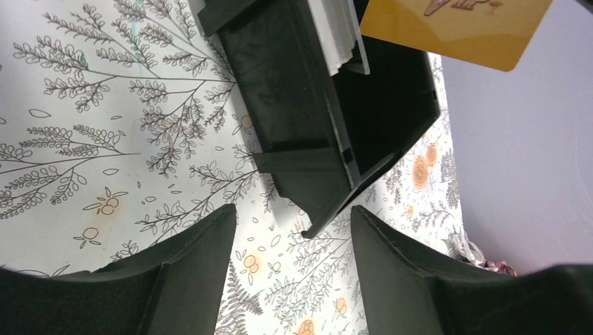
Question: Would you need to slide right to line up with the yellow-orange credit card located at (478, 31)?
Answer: yes

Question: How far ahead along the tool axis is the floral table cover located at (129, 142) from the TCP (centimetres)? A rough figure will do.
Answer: Approximately 3 centimetres.

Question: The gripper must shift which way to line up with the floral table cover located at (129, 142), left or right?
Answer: Going by the photo, left.

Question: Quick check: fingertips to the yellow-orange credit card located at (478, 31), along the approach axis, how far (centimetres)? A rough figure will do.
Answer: It's 6 centimetres.

